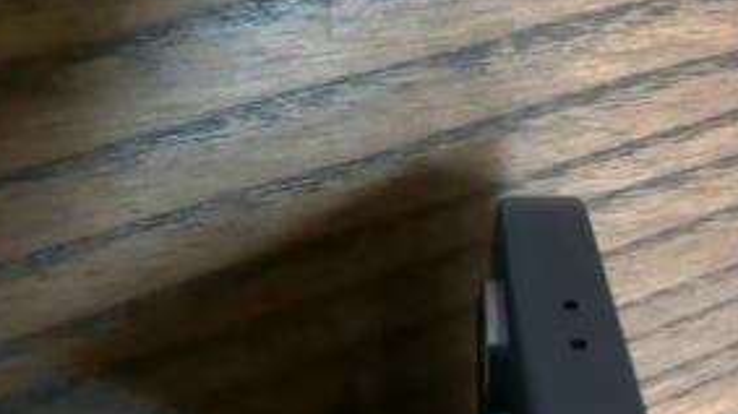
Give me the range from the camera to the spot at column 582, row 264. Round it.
The depth is 8 cm.
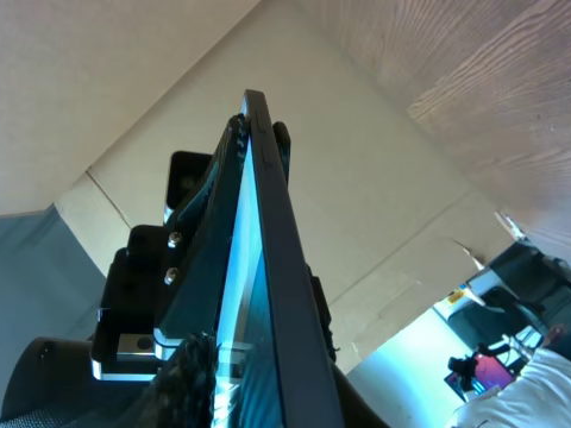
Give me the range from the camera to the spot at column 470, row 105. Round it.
The depth is 70 cm.
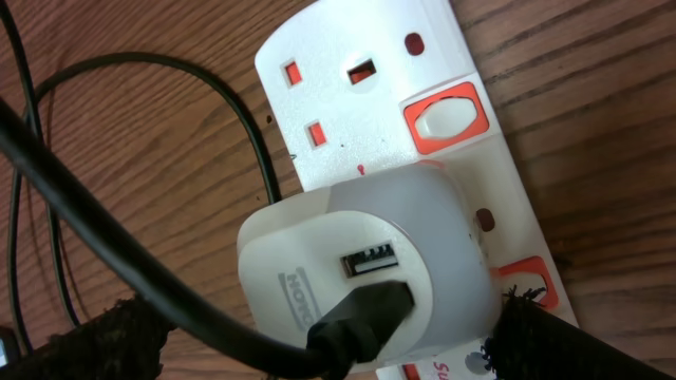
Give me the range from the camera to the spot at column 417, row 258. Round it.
The depth is 7 cm.
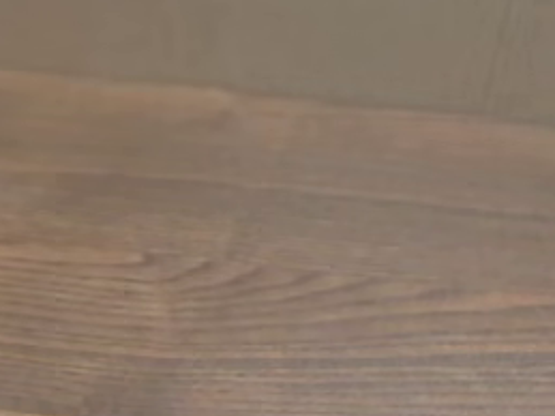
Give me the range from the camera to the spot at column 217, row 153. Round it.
The depth is 52 cm.
